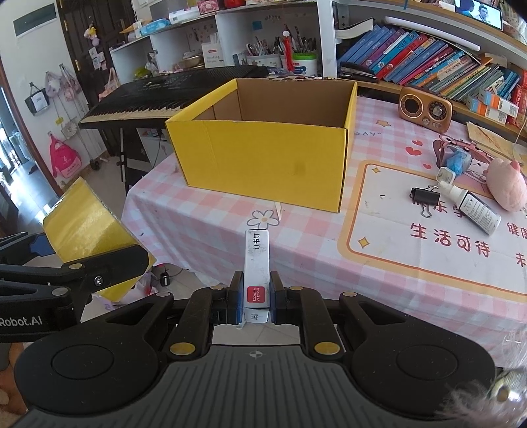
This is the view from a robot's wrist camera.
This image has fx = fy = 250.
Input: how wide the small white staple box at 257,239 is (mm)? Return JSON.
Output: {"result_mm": 14}
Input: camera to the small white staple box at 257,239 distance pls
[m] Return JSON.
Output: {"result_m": 0.146}
